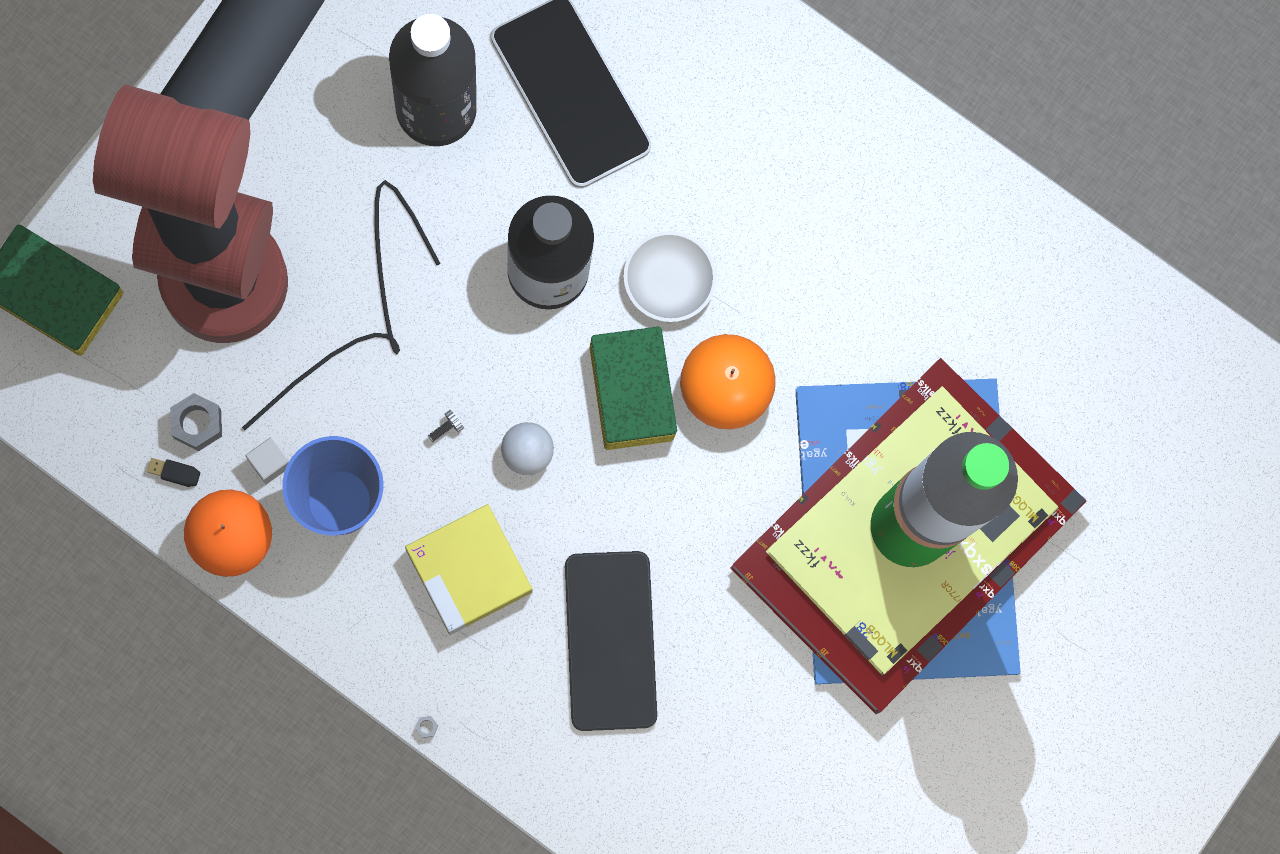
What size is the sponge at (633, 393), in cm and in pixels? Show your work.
Real span: about 9.4 cm
Edge pixels: (624, 331), (641, 445)
Span in the image = sqrt((641 - 624)^2 + (445 - 331)^2) = 115 px
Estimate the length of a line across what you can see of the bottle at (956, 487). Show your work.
Real span: about 6.2 cm
Edge pixels: (929, 455), (987, 522)
Span in the image = sqrt((987 - 929)^2 + (522 - 455)^2) = 89 px
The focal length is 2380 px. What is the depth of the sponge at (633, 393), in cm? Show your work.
Depth = focal length * real span / span in the image = 2380 * 9.4 / 115 = 194.5 cm
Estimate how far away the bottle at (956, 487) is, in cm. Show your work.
Depth = focal length * real span / span in the image = 2380 * 6.2 / 89 = 165.8 cm
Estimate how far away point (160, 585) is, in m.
2.820
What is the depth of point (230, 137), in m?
1.591
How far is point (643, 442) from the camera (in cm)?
193.4
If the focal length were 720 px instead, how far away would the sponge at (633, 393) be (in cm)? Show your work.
Depth = focal length * real span / span in the image = 720 * 9.4 / 115 = 58.9 cm
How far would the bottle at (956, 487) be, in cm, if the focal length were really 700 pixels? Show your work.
Depth = focal length * real span / span in the image = 700 * 6.2 / 89 = 48.8 cm
